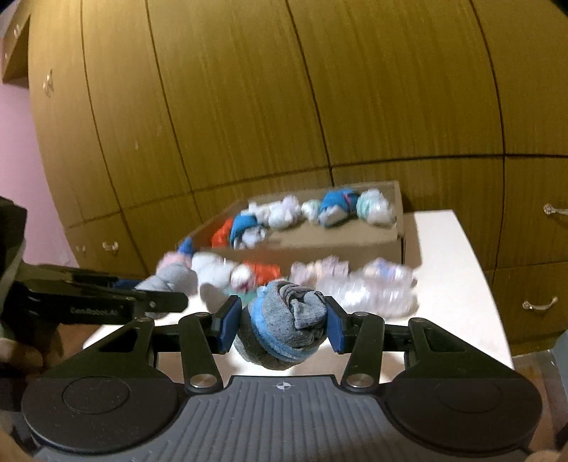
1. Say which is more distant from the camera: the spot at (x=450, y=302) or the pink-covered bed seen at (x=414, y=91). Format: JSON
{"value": null}
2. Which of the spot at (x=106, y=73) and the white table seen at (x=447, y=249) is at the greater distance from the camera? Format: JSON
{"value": "spot at (x=106, y=73)"}
